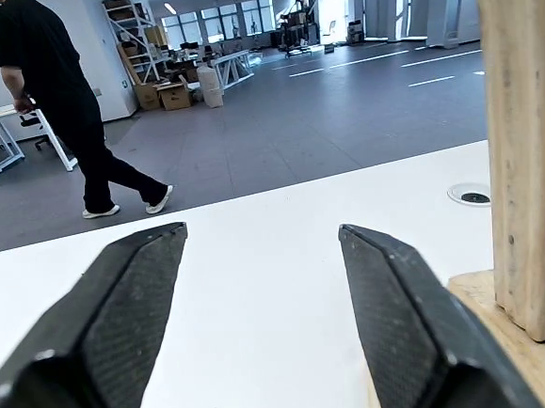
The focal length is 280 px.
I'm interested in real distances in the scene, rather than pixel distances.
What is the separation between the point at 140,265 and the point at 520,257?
0.210 m

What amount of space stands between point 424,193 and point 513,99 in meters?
0.287

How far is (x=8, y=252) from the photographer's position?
0.442m

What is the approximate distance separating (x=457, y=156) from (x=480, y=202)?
14.5 cm

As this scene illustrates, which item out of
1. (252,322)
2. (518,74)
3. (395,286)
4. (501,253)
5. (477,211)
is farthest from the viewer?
(477,211)

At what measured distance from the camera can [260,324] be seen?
0.259 m

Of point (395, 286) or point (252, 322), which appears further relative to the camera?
point (252, 322)

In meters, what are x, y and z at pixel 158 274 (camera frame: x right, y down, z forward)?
(-0.032, 0.020, 0.079)

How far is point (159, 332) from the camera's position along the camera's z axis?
7.7cm

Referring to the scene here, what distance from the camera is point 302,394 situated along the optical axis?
20.1 cm

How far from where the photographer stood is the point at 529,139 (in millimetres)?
138

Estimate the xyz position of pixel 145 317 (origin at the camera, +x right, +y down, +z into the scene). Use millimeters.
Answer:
(-31, 28, 69)

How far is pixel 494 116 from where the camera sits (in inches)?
5.94

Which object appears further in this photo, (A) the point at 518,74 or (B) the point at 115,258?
(A) the point at 518,74

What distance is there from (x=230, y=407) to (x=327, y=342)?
0.089 m

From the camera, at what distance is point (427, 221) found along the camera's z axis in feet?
1.148

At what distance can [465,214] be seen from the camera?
349 millimetres

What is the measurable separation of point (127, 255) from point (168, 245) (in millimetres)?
18

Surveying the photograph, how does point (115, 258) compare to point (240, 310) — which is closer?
point (115, 258)

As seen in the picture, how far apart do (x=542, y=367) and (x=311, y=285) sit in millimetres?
176

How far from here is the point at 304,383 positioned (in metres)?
0.208

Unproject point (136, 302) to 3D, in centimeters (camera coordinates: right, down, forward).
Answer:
(-3.2, 2.3, 6.5)

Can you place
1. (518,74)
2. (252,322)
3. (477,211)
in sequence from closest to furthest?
(518,74) < (252,322) < (477,211)
